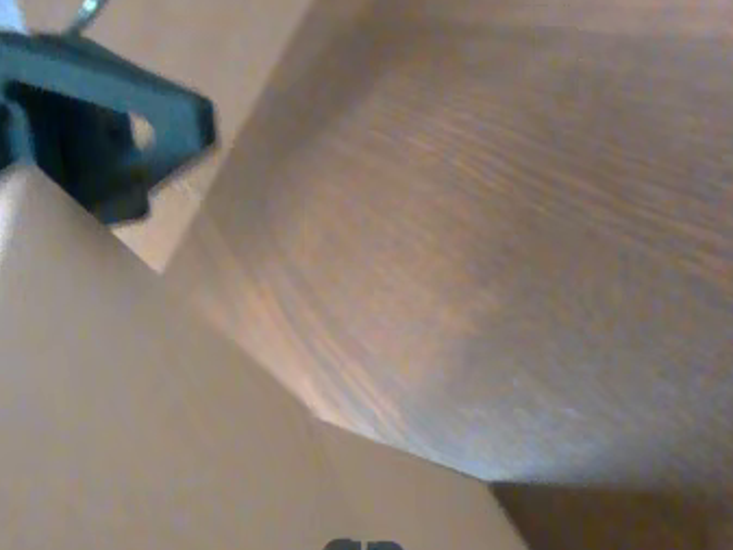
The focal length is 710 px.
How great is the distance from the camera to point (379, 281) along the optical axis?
48.0cm

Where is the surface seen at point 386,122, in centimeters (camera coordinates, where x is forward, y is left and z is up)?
(57.5, -1.6, 12.2)

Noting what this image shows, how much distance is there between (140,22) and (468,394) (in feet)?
2.117

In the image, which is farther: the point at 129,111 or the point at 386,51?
the point at 386,51

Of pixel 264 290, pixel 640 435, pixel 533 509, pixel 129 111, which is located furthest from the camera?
pixel 264 290

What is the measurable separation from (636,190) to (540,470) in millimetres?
136

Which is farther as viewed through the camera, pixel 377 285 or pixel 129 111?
pixel 377 285

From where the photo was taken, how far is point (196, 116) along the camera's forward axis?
198mm

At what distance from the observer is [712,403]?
254 mm

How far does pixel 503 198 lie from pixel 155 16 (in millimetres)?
572

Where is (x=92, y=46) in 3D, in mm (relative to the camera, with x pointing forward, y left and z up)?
(233, 89, 74)

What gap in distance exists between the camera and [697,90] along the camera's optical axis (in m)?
0.325

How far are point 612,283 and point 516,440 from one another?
3.28 inches

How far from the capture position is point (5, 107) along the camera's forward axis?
21.5 cm

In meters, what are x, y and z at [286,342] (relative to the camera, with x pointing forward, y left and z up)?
(0.556, 0.063, -0.054)

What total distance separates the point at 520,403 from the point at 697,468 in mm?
94

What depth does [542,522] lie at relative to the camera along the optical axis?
290mm

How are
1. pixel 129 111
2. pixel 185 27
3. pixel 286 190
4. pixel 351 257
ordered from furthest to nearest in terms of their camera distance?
pixel 185 27 > pixel 286 190 > pixel 351 257 > pixel 129 111

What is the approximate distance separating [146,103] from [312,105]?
21.70 inches

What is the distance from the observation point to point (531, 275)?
36.2 cm

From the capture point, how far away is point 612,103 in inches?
14.45

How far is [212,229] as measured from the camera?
2.748 feet

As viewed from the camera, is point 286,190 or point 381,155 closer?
point 381,155
